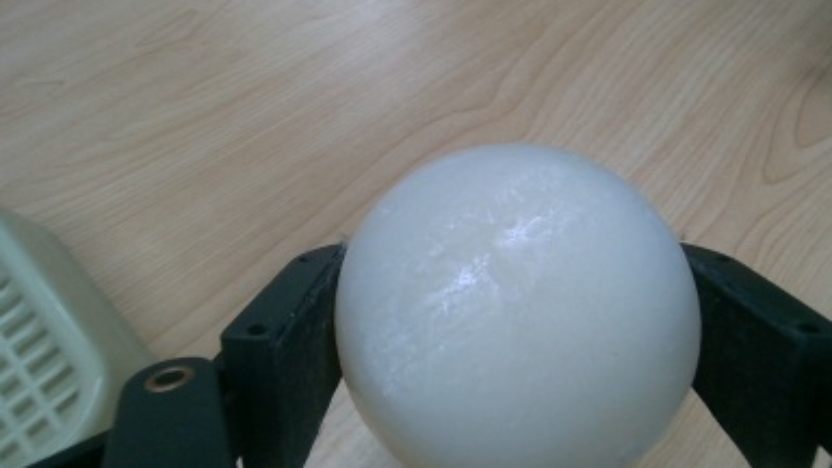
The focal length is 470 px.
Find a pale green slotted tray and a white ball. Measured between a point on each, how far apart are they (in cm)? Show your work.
Pale green slotted tray: pixel (72, 349), depth ≈ 13.6 cm
White ball: pixel (518, 306), depth ≈ 7.0 cm
Difference across the image ≈ 12.4 cm
Depth difference = 13.6 − 7.0 = 6.6 cm
Distance = √(difference across the image² + depth difference²) = √(12.4² + 6.6²) = 14.0 cm
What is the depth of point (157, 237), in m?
0.19
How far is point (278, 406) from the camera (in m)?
0.07
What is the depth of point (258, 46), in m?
0.24
